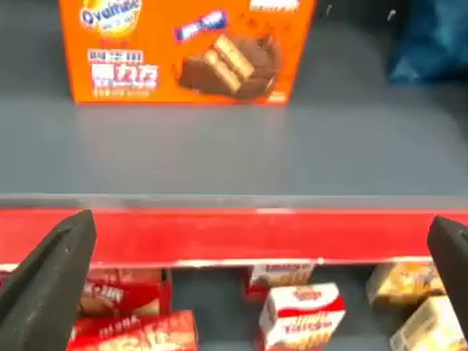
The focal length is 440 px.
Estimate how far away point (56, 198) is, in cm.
25.4
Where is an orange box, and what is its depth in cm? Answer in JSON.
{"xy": [190, 50], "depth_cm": 29.8}
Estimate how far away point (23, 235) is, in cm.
25.2
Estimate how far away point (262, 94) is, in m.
0.335
